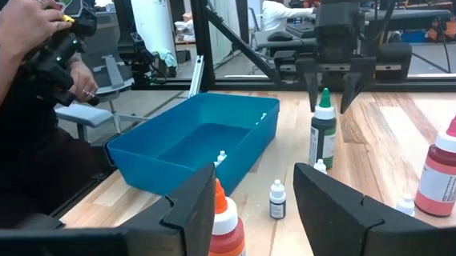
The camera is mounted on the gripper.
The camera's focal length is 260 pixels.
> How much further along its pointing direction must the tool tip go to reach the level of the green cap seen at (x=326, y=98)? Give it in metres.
0.235 metres
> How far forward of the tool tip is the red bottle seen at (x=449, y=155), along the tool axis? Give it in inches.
5.5 inches
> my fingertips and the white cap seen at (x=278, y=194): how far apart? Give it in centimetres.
20.3 centimetres
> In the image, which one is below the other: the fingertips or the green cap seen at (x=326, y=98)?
The fingertips
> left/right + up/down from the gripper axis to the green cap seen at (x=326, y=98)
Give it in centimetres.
11.6 centimetres right and 2.8 centimetres down
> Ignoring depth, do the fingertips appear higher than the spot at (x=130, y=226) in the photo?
Yes
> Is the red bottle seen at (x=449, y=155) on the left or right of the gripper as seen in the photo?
Right
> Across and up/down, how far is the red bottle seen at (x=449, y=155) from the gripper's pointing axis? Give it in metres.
0.213 metres right and 0.063 metres down
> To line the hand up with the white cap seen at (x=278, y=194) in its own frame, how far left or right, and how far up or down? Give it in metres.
0.046 metres right and 0.120 metres down
